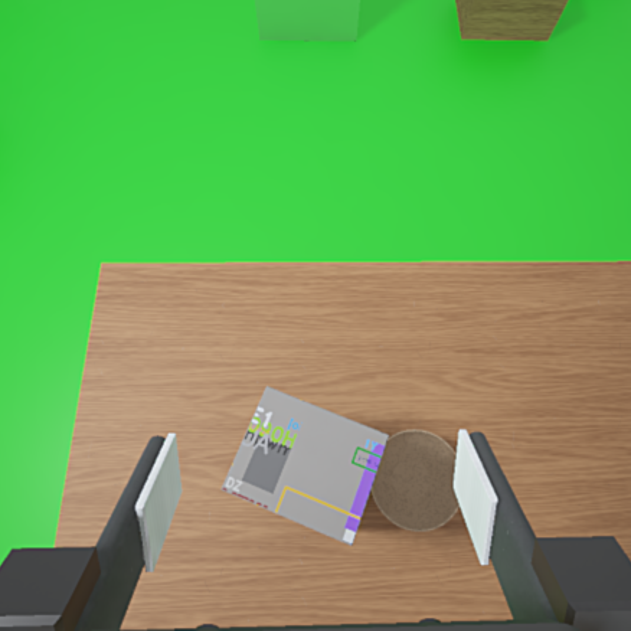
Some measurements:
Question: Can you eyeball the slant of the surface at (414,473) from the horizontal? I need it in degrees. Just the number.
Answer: 0

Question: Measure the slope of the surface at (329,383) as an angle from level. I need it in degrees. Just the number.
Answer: 0

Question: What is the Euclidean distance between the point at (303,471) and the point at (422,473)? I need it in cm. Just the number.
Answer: 25

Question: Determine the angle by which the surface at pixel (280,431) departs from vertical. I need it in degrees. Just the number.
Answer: 90

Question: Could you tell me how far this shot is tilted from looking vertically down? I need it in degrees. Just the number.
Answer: 19

